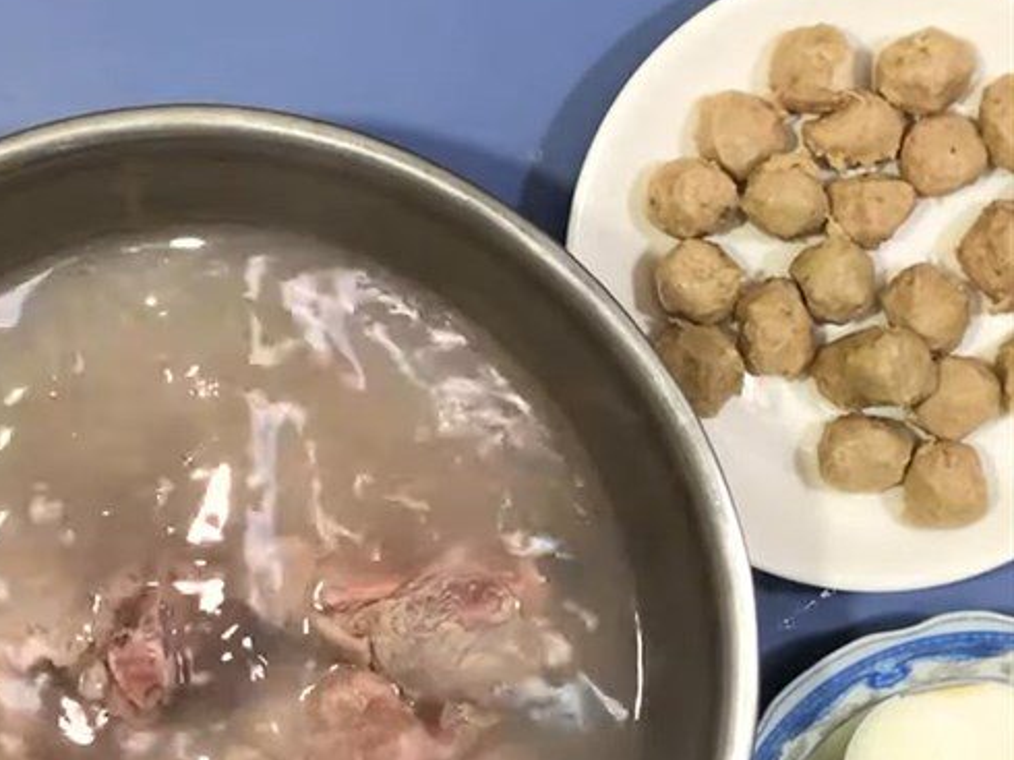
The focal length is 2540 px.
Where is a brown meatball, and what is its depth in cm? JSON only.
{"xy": [876, 369], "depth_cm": 79.4}
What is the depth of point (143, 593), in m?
0.777
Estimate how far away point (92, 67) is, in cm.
84.1
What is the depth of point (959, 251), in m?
0.818
